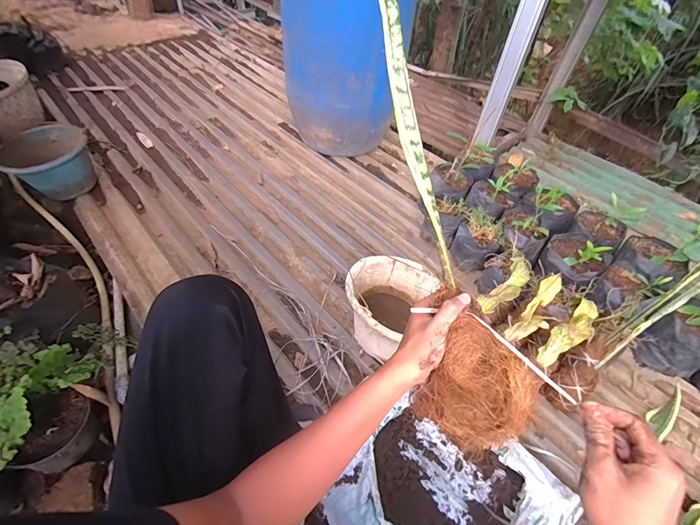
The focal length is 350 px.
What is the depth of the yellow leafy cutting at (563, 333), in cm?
79.1
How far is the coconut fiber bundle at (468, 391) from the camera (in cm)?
37.3
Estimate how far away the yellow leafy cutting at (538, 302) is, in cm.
82.1
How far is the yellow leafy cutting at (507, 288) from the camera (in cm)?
87.4
